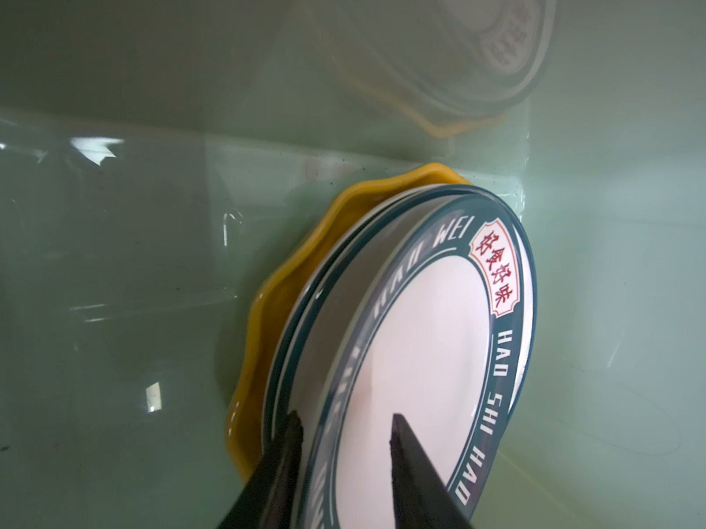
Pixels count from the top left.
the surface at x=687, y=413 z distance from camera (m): 0.18
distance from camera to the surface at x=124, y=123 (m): 0.10
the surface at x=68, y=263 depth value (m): 0.09
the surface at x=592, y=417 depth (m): 0.21
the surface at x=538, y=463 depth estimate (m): 0.23
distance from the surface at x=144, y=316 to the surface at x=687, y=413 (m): 0.29
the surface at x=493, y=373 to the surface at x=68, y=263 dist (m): 0.20
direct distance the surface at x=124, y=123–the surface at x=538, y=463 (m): 0.32
